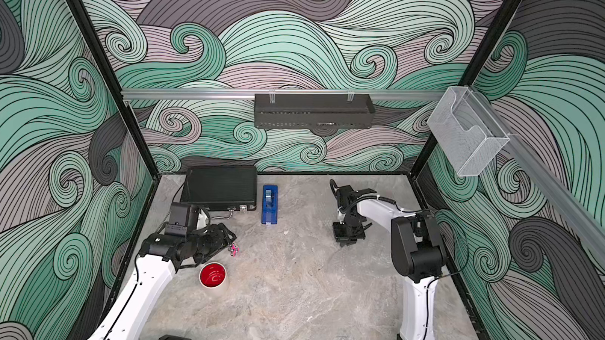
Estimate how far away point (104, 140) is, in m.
0.92
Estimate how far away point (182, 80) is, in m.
0.96
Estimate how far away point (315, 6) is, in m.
0.78
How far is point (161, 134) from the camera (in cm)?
113.1
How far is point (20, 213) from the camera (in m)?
0.61
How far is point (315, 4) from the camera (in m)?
0.78
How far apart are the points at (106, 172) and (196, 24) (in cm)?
55.9
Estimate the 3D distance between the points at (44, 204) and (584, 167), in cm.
125.3
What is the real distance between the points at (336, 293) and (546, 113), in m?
0.73
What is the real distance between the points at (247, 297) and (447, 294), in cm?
64.9
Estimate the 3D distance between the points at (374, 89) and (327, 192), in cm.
42.9
